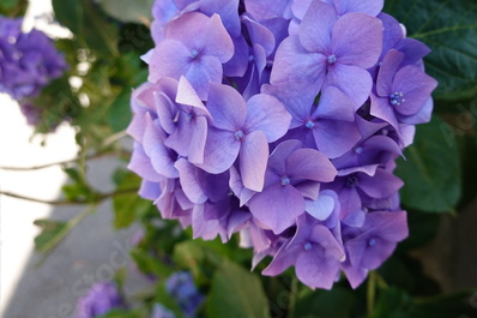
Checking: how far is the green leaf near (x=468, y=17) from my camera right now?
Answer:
Roughly 17.2 inches.
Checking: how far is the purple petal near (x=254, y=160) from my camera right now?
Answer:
Roughly 13.6 inches.
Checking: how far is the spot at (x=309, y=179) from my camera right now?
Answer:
Roughly 14.1 inches.
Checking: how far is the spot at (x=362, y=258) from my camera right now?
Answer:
Roughly 15.9 inches.
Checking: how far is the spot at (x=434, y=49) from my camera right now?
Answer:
Roughly 17.6 inches.
